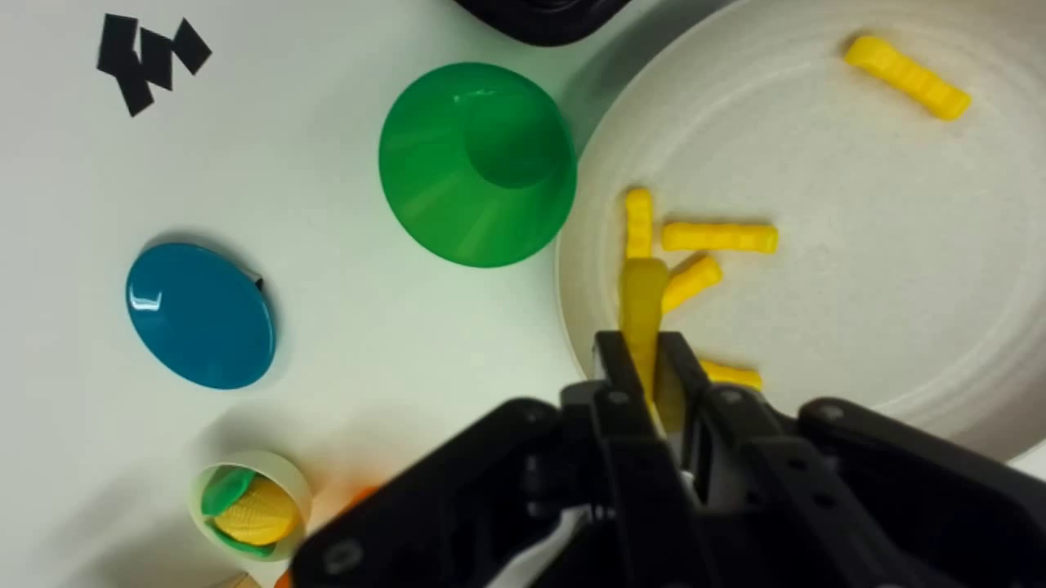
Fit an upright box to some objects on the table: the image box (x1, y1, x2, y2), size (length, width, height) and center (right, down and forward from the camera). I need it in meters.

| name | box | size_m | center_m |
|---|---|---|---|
| green plastic cup | [379, 63, 577, 267] | [0.077, 0.070, 0.074] | [-0.015, -0.061, 0.268] |

